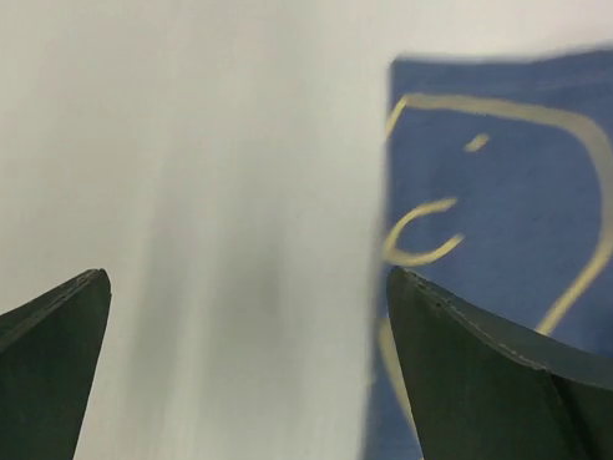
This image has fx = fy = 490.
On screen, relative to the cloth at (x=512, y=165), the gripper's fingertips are lower.
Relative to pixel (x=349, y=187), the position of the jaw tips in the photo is lower.
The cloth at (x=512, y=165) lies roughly 17.4 cm from the fingertips.
